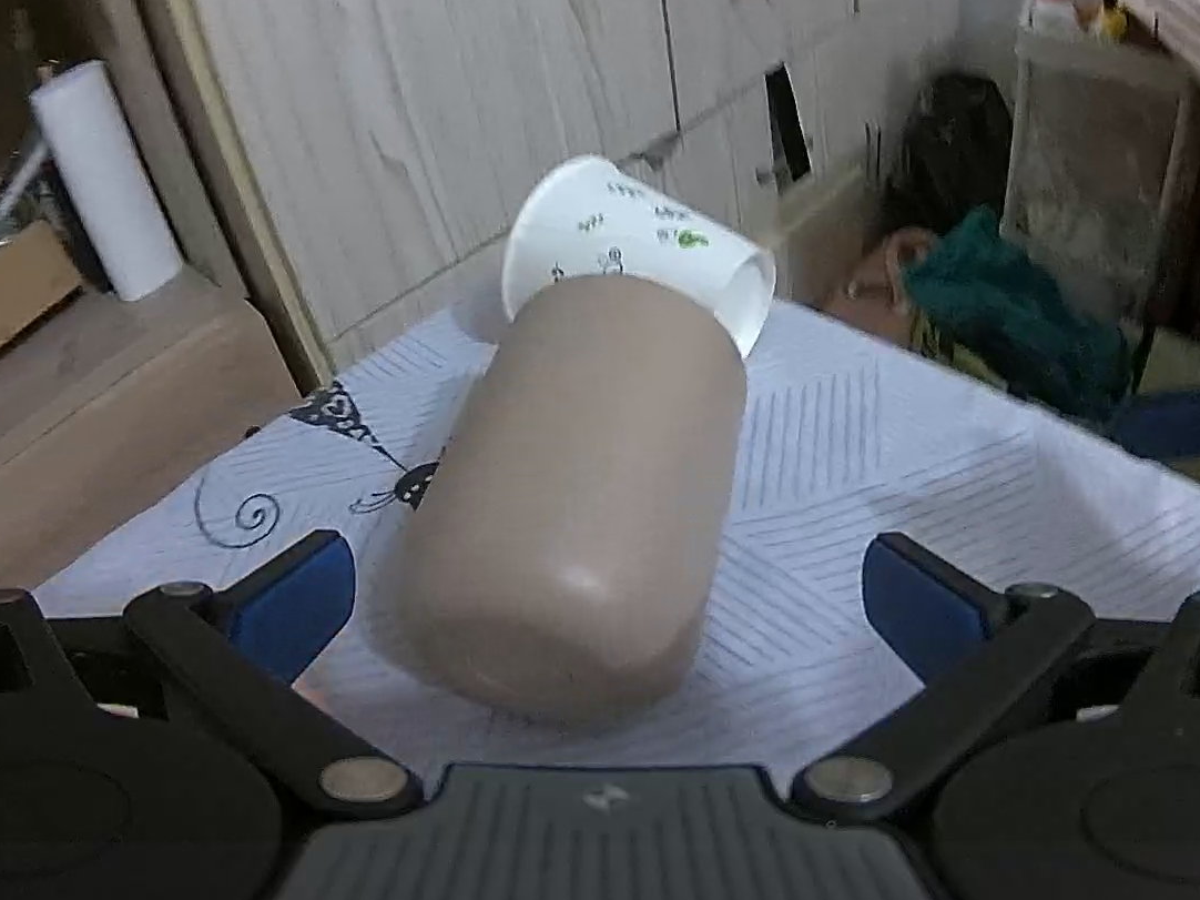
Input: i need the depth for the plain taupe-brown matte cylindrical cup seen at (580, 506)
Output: 17.9 cm
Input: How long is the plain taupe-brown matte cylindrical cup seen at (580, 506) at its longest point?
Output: 12.1 cm
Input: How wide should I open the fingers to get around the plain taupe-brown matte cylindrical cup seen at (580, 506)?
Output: 7.1 cm
